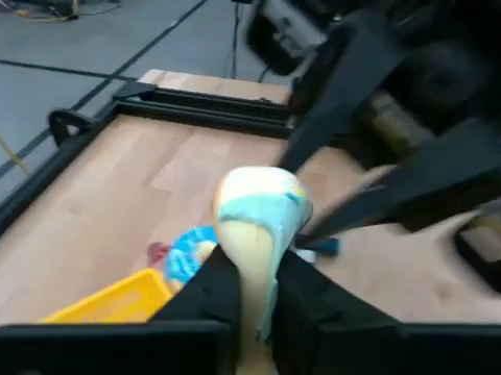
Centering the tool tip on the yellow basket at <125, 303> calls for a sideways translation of 0.083 metres left.
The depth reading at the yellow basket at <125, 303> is 0.274 metres.
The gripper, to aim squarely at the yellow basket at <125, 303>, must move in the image down.
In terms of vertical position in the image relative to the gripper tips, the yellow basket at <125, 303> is further down.
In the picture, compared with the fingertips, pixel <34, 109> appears higher.
